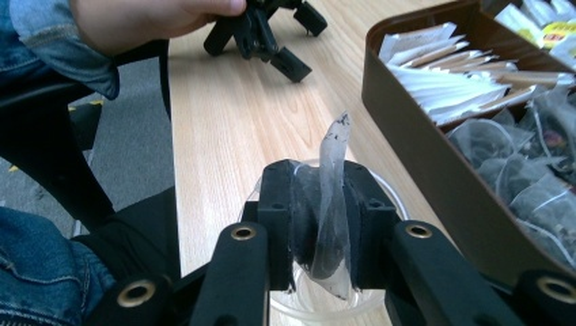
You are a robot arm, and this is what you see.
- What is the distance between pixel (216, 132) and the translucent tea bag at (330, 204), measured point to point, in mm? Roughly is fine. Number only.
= 228
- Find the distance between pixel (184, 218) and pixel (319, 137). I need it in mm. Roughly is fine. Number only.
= 137
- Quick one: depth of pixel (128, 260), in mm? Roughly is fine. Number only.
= 296
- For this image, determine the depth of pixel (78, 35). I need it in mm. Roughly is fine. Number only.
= 295
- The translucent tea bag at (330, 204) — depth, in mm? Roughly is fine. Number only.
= 86
